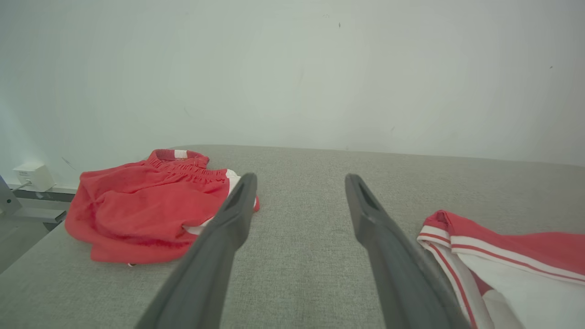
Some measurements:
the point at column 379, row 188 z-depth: 328 mm.
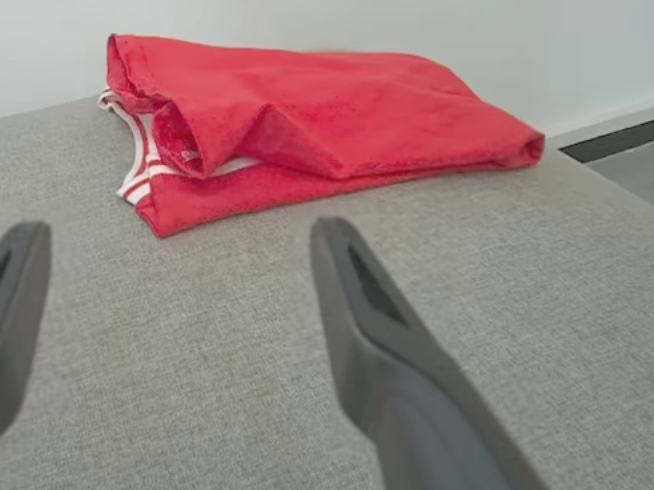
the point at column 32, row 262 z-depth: 93 mm.
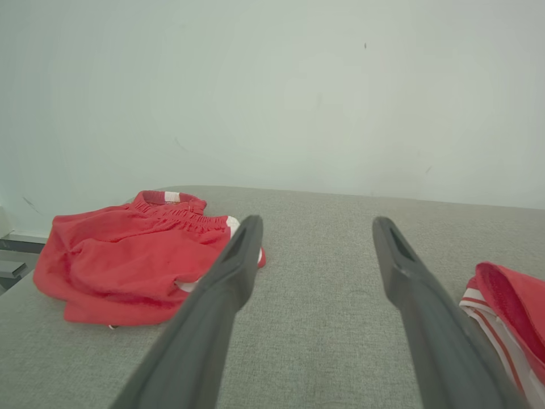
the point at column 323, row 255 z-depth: 309 mm.
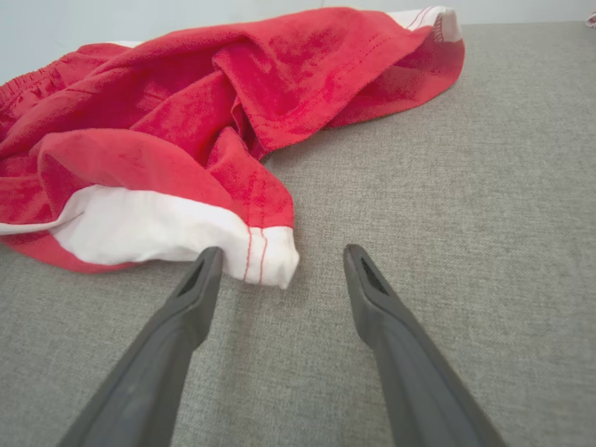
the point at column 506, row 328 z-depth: 101 mm.
